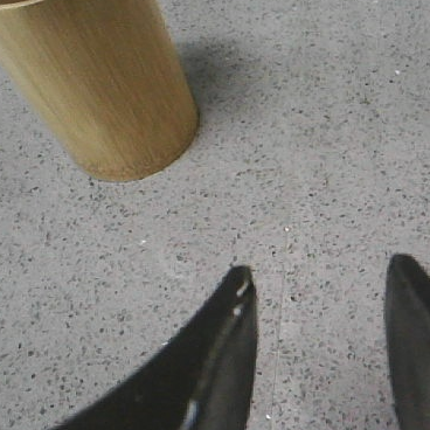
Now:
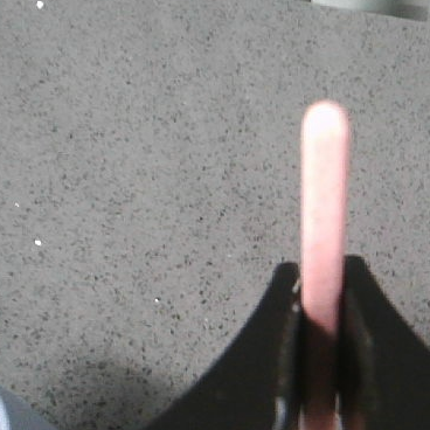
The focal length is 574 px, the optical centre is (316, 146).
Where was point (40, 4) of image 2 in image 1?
out of view
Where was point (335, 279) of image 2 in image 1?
moved
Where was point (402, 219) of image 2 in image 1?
out of view
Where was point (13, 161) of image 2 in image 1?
out of view
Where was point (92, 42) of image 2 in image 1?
out of view
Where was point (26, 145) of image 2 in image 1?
out of view
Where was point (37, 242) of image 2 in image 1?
out of view
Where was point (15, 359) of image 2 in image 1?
out of view
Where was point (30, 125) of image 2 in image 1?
out of view
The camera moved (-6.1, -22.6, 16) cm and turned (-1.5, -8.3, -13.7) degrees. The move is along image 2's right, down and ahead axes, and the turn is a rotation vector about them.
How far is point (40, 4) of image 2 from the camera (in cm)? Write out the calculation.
Match in image 1: out of view, so can't triangulate
Estimated depth ≈ 45.4 cm
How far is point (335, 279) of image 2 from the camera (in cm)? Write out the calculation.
Match in image 1: it moved, so can't triangulate
Estimated depth ≈ 9.5 cm
